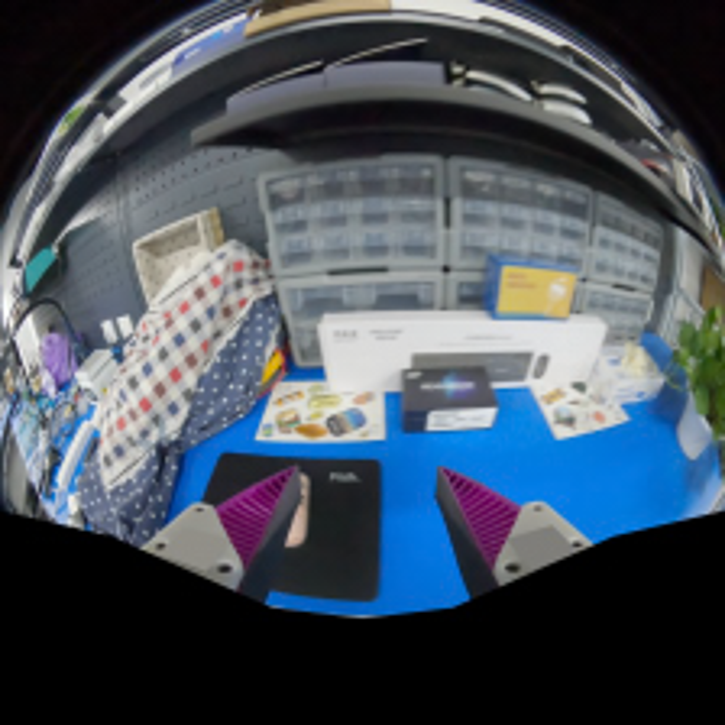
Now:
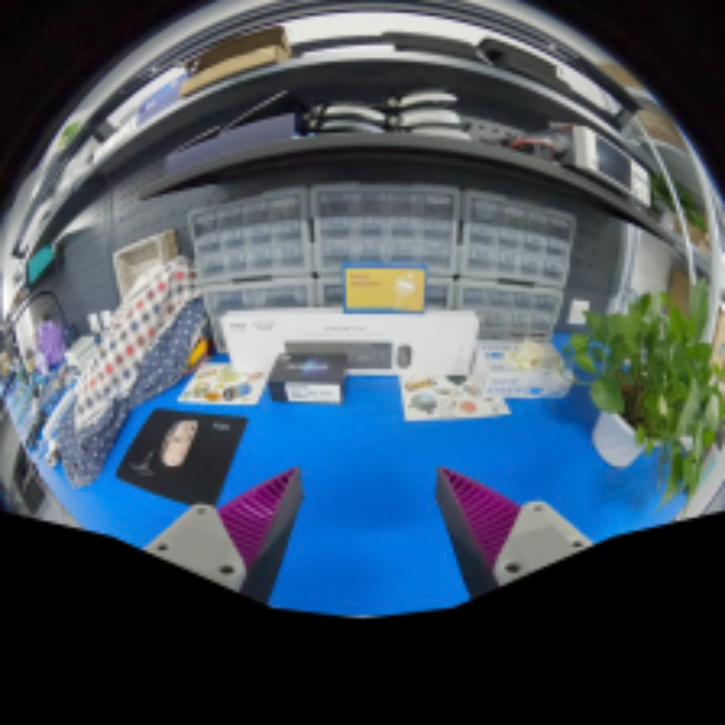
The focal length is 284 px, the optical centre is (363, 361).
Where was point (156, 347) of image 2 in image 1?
[216, 368]
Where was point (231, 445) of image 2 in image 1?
[371, 503]
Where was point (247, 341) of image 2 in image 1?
[358, 354]
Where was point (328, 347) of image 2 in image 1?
[465, 360]
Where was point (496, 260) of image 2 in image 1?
[613, 265]
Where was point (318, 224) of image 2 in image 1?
[459, 206]
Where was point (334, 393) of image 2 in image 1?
[487, 417]
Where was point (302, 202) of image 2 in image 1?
[438, 175]
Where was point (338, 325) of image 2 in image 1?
[482, 333]
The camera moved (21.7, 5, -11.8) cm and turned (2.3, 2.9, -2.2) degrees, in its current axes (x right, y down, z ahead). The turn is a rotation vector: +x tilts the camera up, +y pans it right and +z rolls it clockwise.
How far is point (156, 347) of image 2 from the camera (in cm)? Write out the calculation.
In image 1: (216, 368)
Lens distortion: too large to triangulate
Depth by eye ≈ 53.0 cm
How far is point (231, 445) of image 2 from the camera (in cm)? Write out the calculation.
In image 1: (371, 503)
Lens distortion: too large to triangulate
Depth by eye ≈ 44.4 cm
